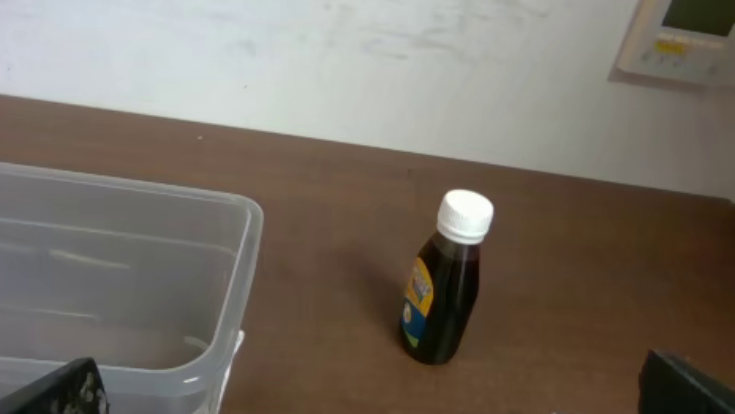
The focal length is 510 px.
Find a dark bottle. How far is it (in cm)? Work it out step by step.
Location: (443, 282)
Edges: (415, 266), (476, 287)
Apparent size = sqrt((476 - 415)**2 + (287 - 266)**2) = 65 px
True size ~ 3.9 cm
Depth = focal length * true size / apparent size = 510 * 3.9 / 65 = 30.6 cm
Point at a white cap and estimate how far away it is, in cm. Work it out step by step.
Location: (468, 209)
Edges: (439, 208), (489, 225)
Apparent size = sqrt((489 - 439)**2 + (225 - 208)**2) = 53 px
True size ~ 2.9 cm
Depth = focal length * true size / apparent size = 510 * 2.9 / 53 = 27.9 cm
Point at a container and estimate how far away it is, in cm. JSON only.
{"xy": [29, 266], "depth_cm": 29.6}
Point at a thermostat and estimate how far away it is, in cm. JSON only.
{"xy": [693, 26], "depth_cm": 58.9}
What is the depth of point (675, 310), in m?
0.45
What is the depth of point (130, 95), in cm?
60.5
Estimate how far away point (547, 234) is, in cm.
53.1
